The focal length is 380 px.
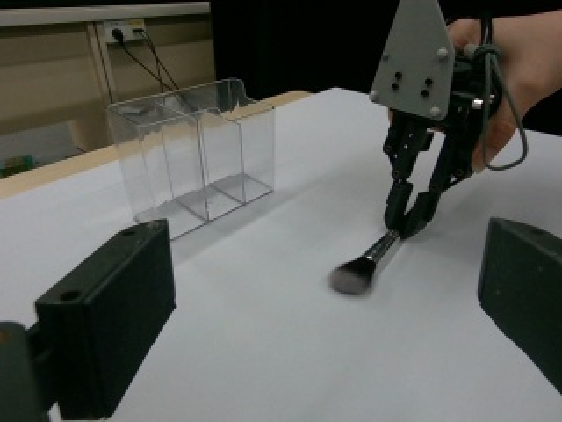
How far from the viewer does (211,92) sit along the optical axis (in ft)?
1.187

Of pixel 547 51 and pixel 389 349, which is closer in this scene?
pixel 389 349

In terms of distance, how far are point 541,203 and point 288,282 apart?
28.3cm

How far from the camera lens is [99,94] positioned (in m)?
1.664

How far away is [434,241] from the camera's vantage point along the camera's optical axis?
321 mm

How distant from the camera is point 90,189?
39.8 centimetres

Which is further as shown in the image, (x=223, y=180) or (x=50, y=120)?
(x=50, y=120)

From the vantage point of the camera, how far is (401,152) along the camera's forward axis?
1.018 feet

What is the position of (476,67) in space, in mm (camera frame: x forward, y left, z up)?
(236, -124, 91)

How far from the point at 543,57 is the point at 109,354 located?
1.008 ft

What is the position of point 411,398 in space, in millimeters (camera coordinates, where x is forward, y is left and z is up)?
(204, -71, -102)

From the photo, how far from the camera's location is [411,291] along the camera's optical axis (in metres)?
0.273

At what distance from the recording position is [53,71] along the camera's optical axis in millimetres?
1520

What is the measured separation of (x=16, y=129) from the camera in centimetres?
154.0

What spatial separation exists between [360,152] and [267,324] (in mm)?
297

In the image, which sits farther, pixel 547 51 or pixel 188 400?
pixel 547 51

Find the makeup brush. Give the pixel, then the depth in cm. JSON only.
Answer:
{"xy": [367, 264], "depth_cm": 27.2}

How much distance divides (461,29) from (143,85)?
67.74 inches
